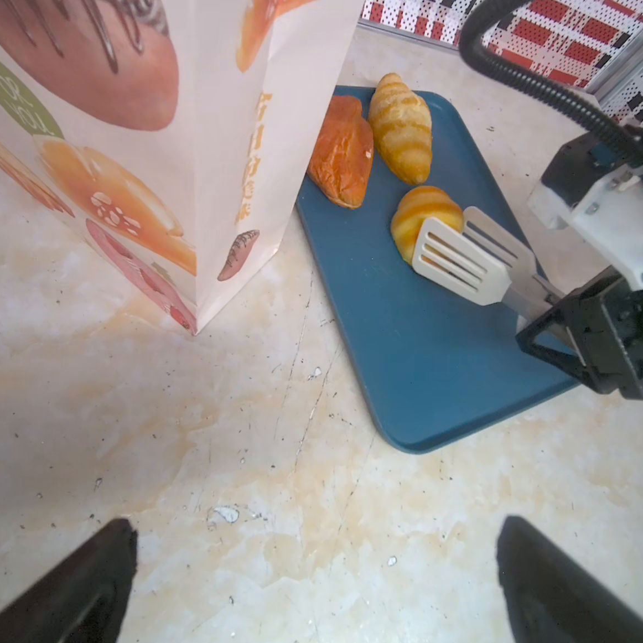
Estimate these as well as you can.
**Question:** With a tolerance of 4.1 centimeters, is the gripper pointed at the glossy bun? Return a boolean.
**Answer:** false

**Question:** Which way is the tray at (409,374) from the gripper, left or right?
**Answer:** right

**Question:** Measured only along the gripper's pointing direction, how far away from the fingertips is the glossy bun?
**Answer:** approximately 28.3 centimeters

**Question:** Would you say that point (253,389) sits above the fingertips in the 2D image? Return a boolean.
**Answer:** true

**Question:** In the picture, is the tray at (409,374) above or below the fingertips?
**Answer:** above

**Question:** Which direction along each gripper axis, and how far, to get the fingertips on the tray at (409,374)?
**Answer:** 8.6 centimeters right, 9.7 centimeters down, 21.8 centimeters forward

